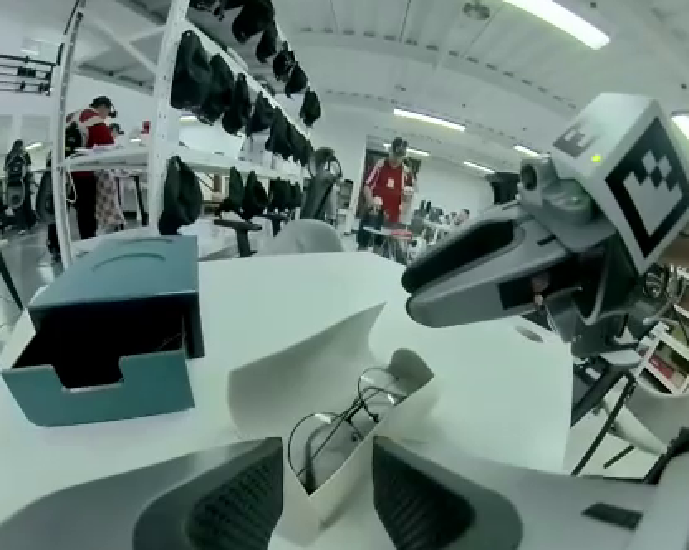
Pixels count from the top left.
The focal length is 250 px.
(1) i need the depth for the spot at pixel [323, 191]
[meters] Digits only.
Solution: 1.218
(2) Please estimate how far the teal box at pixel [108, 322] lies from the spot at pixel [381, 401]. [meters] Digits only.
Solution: 0.241
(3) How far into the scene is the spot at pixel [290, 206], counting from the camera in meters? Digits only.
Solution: 1.909
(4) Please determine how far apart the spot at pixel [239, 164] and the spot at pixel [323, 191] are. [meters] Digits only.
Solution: 0.433
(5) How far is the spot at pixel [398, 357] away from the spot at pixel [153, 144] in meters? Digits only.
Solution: 0.861
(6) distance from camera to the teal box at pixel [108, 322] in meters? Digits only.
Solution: 0.152
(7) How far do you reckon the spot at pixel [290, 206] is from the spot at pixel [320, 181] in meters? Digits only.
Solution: 0.799
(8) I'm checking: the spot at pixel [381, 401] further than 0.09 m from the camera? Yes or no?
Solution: yes
